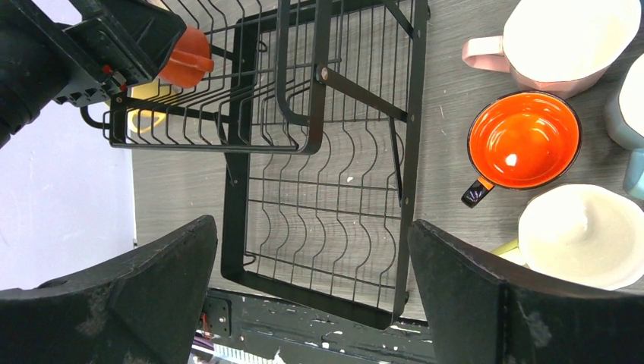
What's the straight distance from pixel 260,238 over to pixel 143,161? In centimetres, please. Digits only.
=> 41.3
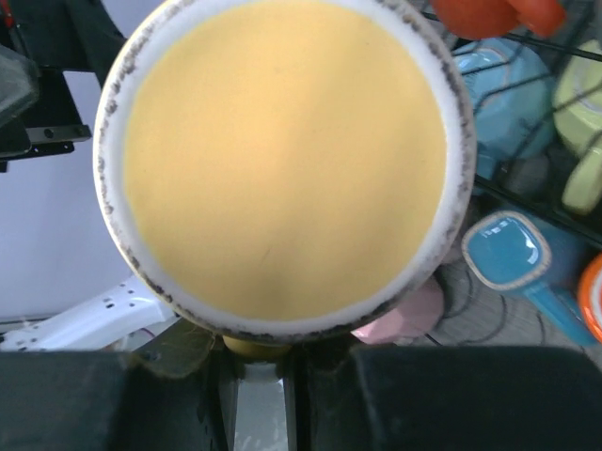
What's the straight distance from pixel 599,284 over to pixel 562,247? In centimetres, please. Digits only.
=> 3.1
